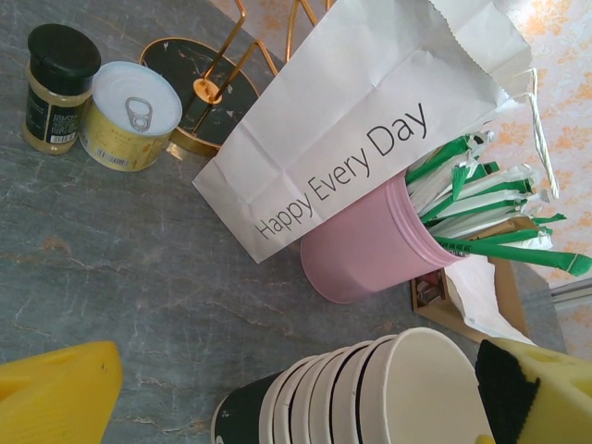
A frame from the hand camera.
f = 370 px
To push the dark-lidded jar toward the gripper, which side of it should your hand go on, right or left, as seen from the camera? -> left
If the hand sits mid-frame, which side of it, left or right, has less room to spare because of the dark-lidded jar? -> left
